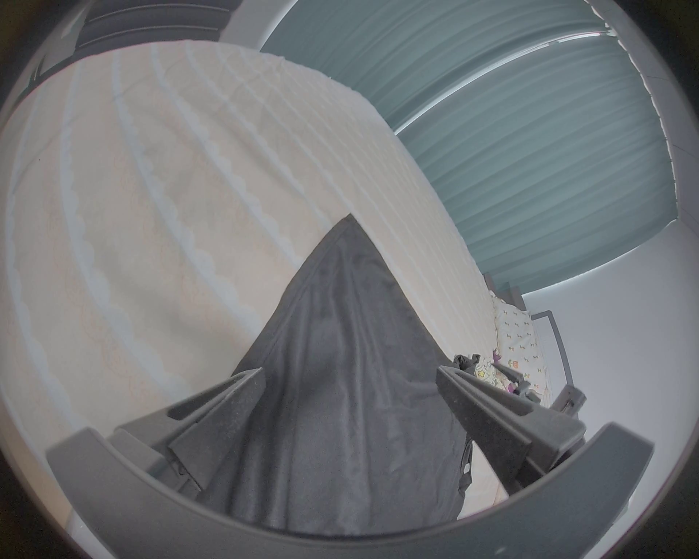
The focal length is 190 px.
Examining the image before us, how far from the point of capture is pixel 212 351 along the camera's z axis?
0.364ft

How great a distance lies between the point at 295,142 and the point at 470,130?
1.375 metres

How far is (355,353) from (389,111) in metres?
1.560

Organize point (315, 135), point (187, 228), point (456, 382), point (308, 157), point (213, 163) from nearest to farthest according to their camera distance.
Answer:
point (456, 382), point (187, 228), point (213, 163), point (308, 157), point (315, 135)

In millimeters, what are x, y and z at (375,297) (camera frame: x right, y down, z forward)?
(35, 23, 246)

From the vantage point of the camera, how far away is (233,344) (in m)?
0.123

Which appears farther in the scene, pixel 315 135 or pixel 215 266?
pixel 315 135

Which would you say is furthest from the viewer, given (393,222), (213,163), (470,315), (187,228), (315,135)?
(470,315)

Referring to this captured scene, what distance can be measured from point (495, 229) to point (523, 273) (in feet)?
1.878

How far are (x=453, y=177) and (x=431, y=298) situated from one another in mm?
1258

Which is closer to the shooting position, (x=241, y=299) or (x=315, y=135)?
(x=241, y=299)

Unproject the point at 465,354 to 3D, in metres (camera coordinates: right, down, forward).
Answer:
(0.329, 0.211, 0.459)

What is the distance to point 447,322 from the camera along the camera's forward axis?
42.2 cm

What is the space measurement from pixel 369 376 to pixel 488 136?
61.91 inches

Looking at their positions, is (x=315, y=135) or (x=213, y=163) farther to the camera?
(x=315, y=135)

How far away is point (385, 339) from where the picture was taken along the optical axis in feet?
0.766

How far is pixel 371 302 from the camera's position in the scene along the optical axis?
0.238 metres

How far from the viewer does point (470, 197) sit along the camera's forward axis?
120.2 centimetres

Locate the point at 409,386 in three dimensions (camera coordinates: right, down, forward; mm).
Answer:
(84, 150, 237)

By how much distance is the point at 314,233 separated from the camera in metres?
0.219

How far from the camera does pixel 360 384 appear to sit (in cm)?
18.3

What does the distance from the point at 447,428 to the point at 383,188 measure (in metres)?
0.530

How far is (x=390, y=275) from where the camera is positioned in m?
0.281
